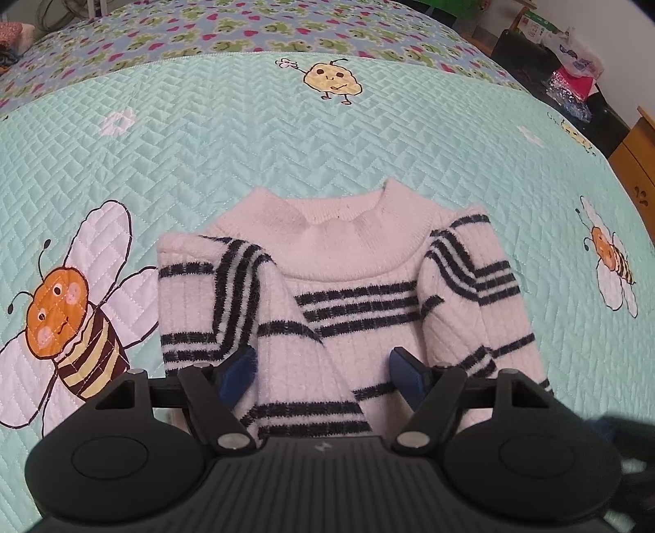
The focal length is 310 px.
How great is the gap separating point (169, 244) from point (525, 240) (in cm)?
30.3

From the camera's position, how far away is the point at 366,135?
276 millimetres

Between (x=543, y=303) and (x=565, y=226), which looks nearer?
(x=543, y=303)

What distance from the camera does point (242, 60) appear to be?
0.332m

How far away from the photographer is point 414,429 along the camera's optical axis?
0.214 feet

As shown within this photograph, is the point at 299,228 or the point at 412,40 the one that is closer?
the point at 299,228

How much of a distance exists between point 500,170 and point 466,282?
0.656 feet

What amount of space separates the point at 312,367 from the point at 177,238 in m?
0.118

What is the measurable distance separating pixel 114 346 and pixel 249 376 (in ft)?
0.313

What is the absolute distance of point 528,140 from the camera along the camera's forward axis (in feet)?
1.172

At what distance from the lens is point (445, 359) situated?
158mm

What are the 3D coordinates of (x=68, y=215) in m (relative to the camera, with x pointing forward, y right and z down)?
(0.182, -0.208, -0.051)

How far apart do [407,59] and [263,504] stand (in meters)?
0.593

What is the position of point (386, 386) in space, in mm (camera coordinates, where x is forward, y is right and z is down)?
(161, 36, 61)

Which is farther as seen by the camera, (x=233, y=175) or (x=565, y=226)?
(x=565, y=226)

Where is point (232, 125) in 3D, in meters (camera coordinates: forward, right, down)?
(0.255, -0.085, -0.145)

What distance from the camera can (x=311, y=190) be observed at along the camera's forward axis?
228 millimetres

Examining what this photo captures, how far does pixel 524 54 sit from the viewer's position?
88.9 cm

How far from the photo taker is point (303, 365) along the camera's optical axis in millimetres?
128

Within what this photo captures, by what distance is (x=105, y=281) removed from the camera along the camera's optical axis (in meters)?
0.165

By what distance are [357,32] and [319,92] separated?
33.9cm

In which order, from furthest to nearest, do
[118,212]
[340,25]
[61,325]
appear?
[340,25] → [118,212] → [61,325]

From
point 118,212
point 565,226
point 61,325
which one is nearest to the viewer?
point 61,325
